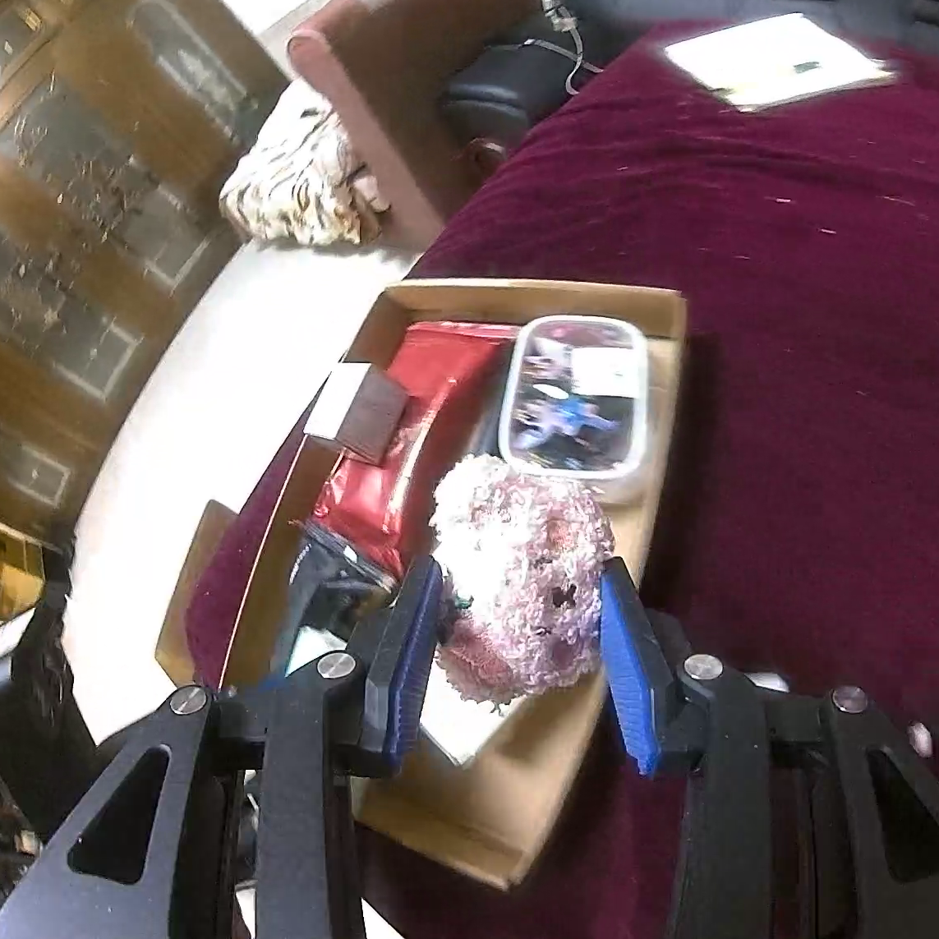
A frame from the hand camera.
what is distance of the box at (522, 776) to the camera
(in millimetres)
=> approx. 200 millimetres
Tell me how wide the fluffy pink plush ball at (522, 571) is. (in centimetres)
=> approx. 3.2 centimetres
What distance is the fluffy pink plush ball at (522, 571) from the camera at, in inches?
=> approx. 4.0 inches
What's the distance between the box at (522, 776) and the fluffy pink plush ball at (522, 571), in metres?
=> approx. 0.165 metres
